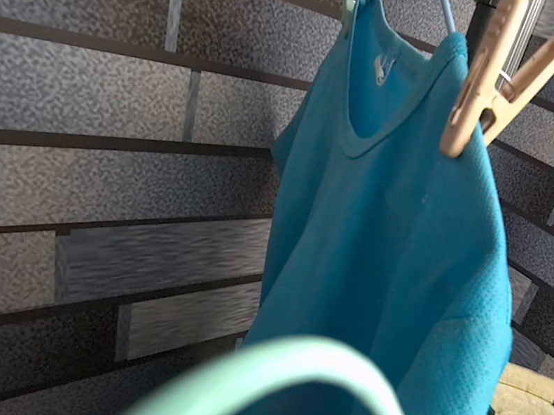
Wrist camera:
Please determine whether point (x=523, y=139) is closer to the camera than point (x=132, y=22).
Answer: No
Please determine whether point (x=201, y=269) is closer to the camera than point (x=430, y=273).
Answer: No
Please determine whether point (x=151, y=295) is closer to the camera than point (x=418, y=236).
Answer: No
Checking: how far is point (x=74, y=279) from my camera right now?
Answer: 551 millimeters
